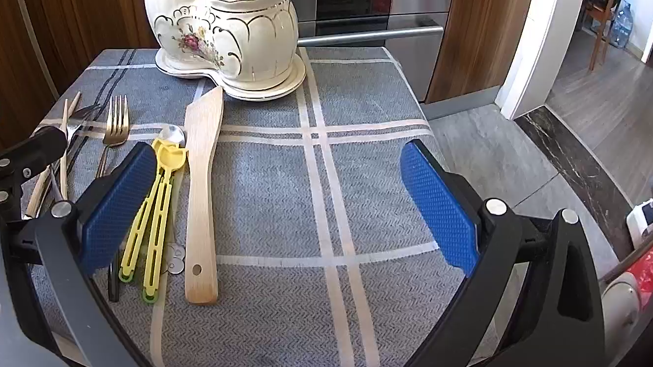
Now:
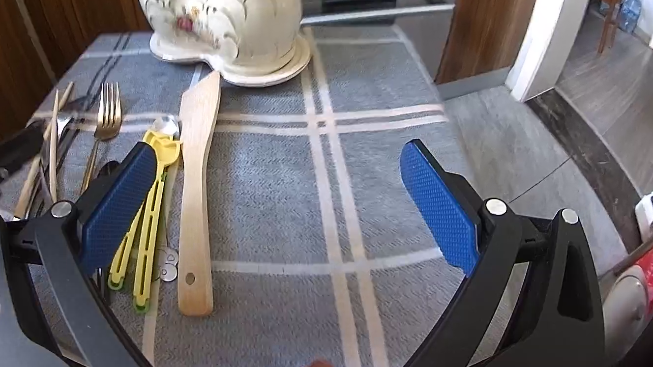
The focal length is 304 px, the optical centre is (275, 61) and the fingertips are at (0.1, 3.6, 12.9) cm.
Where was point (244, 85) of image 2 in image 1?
[245, 99]
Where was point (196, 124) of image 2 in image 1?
[201, 135]
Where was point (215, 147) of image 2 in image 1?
[218, 155]
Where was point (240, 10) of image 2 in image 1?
[244, 31]
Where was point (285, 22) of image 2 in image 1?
[284, 42]
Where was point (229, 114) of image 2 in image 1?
[231, 126]
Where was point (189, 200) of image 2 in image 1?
[196, 202]
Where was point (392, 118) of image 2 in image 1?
[380, 131]
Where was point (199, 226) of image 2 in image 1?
[205, 225]
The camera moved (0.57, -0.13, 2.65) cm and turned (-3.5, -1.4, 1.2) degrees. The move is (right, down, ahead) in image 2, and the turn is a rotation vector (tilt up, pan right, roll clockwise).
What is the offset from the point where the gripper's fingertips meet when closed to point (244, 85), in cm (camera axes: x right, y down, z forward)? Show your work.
Same point in image 1: (245, 99)
Lens distortion: small
Corrected for the turn = (245, 99) rotated by (3.5, 1.4, -1.2) degrees = (253, 81)
Parallax in x = 253 - 244 = 9 px, too small to triangulate
Depth ≈ 26.5 cm
Right of the camera = (x - centre x) · depth / focal length = (244 - 275) · 26.5 / 304 = -2.7 cm
Down from the camera = (y - centre y) · depth / focal length = (85 - 61) · 26.5 / 304 = 2.1 cm
Offset = (right, down, depth) - fingertips = (-2.7, 2.1, 26.5) - (0.1, 3.6, 12.9) = (-2.8, -1.5, 13.6) cm
Is that point where the fingertips would close? no
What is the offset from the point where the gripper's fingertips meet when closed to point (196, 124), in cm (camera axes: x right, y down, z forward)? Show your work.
Same point in image 1: (201, 135)
Lens distortion: small
Corrected for the turn = (201, 135) rotated by (3.5, 1.4, -1.2) degrees = (211, 117)
Parallax in x = 211 - 196 = 15 px
Pixels from centre = 211 - 275 = -64 px
Depth = (focal length · move right - pixels from centre · move ahead) / parallax = (304 · 0.57 - (-64) · 2.65) / 15 = (173.28 - (-169.6)) / 15 = 342.88 / 15 = 22.9 cm
Right of the camera ≈ -6.2 cm
Down from the camera ≈ 5.0 cm
Offset = (right, down, depth) - fingertips = (-6.2, 5.0, 22.9) - (0.1, 3.6, 12.9) = (-6.3, 1.4, 10.0) cm
Is that point where the fingertips would close? no
